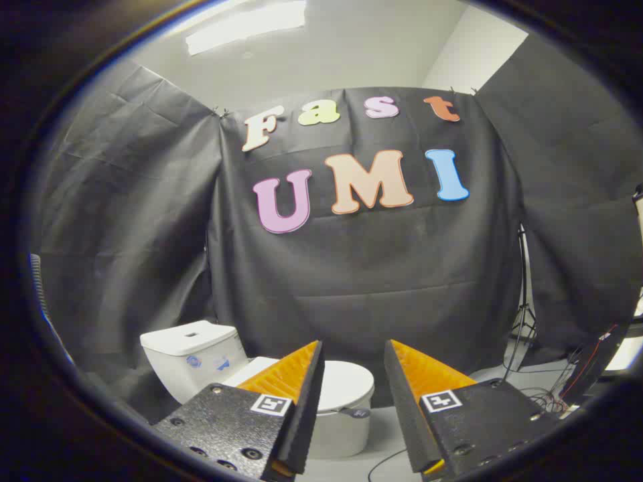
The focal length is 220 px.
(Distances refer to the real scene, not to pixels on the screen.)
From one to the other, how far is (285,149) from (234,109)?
74.7 cm

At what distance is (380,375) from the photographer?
729mm

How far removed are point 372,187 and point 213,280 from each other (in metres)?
0.89

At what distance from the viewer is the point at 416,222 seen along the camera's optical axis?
79.3 cm

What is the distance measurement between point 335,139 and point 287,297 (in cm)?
84.2

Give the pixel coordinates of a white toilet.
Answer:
(325,408)

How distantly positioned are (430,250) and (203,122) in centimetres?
166.7

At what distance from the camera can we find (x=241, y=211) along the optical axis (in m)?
0.98

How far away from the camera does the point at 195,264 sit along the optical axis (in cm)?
91.5

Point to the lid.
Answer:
(345, 385)

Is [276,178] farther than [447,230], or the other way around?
[276,178]

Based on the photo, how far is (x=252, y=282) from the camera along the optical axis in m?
0.93

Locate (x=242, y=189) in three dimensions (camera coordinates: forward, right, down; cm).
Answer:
(100.4, -40.6, -29.1)

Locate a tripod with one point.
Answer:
[523, 314]

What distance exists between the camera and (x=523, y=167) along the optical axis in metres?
0.65

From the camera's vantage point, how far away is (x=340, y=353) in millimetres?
788

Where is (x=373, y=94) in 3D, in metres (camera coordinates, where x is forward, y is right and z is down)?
(0.901, 0.236, -0.940)

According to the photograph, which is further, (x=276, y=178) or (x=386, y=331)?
(x=276, y=178)

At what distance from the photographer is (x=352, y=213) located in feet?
2.81
